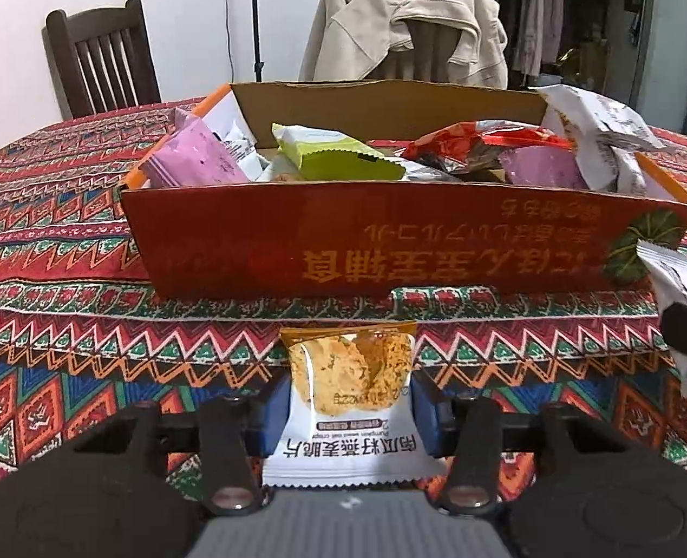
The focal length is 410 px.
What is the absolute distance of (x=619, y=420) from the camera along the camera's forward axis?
14.9 cm

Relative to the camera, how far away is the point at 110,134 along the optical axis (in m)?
0.477

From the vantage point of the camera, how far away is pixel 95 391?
0.542ft

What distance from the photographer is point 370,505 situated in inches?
2.31

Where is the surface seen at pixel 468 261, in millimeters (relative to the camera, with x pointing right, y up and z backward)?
(63, 9, -200)

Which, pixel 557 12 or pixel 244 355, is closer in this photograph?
pixel 244 355

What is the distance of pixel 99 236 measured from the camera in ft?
0.884

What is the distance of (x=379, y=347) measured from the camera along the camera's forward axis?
0.168 m

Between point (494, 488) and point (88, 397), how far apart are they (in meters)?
0.182

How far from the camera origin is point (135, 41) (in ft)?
2.816

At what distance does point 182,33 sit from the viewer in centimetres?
113.1

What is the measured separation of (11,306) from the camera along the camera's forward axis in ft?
0.675

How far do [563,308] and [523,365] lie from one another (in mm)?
55

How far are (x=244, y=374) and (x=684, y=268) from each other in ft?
0.716

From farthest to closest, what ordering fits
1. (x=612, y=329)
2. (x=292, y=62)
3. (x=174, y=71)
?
(x=292, y=62)
(x=174, y=71)
(x=612, y=329)

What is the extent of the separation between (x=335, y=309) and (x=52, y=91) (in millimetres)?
826

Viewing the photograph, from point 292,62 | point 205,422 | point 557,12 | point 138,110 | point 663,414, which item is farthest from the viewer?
point 557,12

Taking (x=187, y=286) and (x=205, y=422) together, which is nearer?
(x=205, y=422)

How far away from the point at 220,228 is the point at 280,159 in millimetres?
139

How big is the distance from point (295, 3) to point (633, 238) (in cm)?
176.3

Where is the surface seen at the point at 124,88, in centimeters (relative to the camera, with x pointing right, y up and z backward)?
(-56.7, 49.1, -84.9)

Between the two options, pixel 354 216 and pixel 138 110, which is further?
pixel 138 110

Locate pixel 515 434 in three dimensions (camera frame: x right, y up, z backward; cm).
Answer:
(4.4, -4.0, -9.1)
